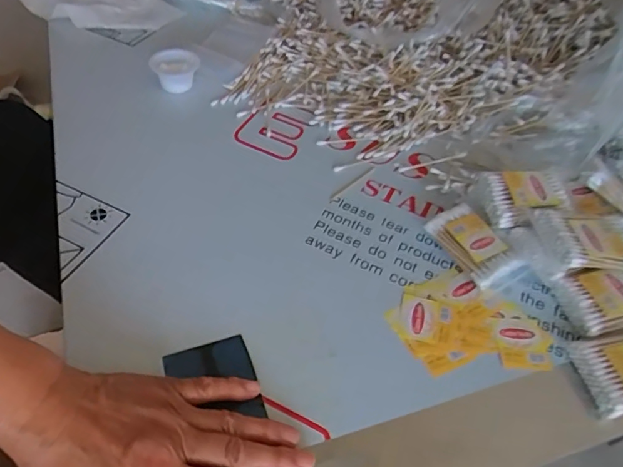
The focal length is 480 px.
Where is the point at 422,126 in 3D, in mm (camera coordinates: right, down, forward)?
(119, -116, 525)

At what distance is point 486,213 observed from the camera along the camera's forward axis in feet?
1.456

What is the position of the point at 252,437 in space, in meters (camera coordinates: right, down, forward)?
(-0.037, 0.128, 0.300)

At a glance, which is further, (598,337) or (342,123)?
(342,123)

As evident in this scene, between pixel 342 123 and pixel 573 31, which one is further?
pixel 573 31

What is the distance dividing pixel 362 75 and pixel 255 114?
13.4 cm

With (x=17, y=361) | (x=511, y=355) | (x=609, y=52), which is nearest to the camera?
(x=17, y=361)

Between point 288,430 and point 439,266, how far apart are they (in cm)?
19.7

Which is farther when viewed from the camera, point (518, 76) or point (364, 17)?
point (364, 17)

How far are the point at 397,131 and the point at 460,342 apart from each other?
0.239 m

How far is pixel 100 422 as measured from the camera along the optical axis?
0.270m

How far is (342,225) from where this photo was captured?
0.441 meters

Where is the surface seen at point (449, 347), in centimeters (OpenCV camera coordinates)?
(10.5, 8.7, 37.4)

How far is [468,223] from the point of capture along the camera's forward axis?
42.9cm

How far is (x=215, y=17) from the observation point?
64.9 centimetres

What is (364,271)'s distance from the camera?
417mm

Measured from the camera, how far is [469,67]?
1.849 ft

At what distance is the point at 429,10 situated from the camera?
0.614 meters

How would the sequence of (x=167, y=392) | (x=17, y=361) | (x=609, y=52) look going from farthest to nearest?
1. (x=609, y=52)
2. (x=167, y=392)
3. (x=17, y=361)

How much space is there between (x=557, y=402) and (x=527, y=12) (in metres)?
0.483

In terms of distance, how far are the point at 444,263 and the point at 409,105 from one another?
0.193 metres

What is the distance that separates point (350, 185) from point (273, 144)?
9.5 centimetres

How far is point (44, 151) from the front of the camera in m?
0.455
